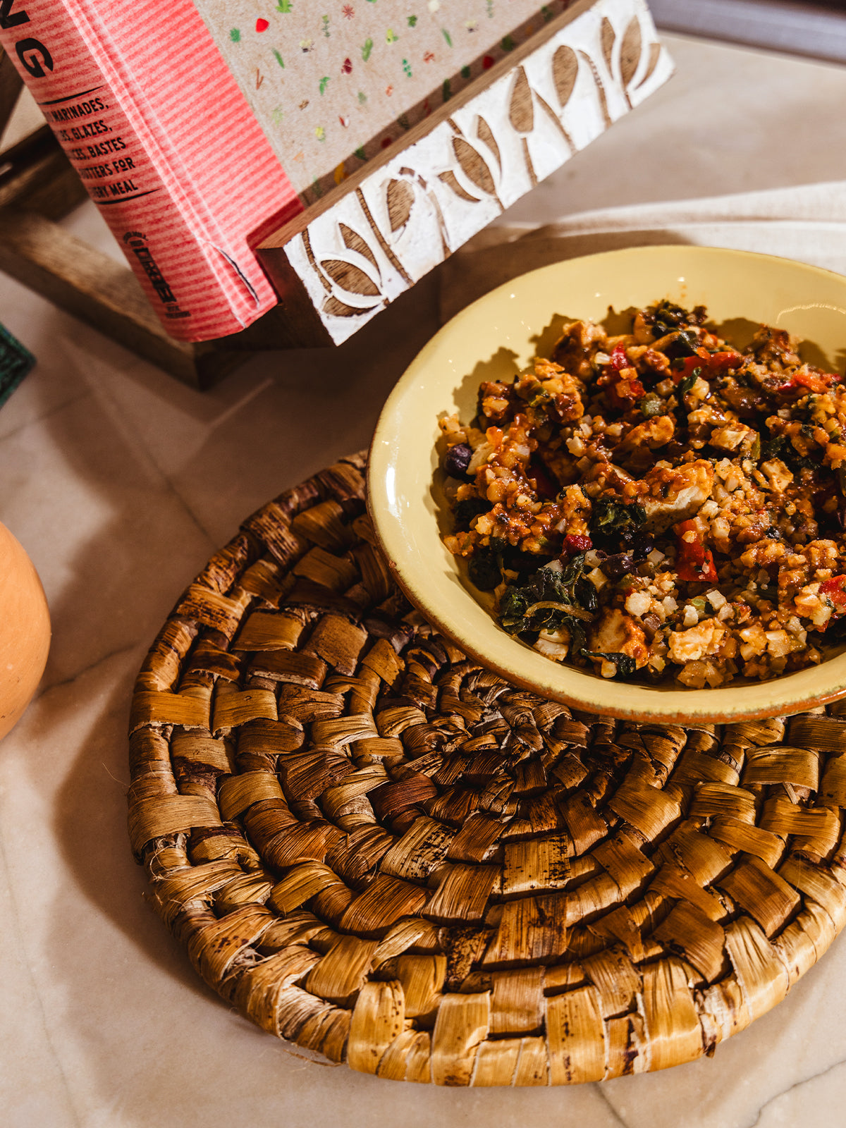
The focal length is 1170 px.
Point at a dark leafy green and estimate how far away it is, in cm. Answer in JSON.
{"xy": [550, 599], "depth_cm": 47.6}
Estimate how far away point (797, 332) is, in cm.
56.3
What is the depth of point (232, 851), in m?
0.471
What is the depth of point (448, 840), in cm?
47.2
